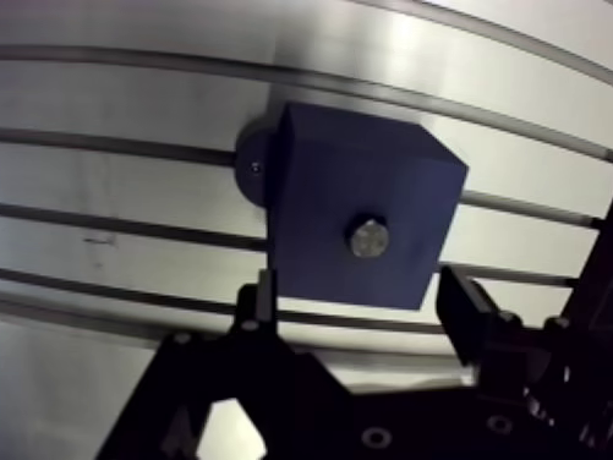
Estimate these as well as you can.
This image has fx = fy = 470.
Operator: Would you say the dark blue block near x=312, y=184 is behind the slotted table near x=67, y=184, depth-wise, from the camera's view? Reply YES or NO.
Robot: NO
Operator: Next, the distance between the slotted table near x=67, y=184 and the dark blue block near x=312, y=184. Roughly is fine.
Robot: 154 millimetres
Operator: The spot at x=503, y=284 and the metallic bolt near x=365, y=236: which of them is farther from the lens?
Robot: the spot at x=503, y=284
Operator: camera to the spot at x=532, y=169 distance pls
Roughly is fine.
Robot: 270 millimetres
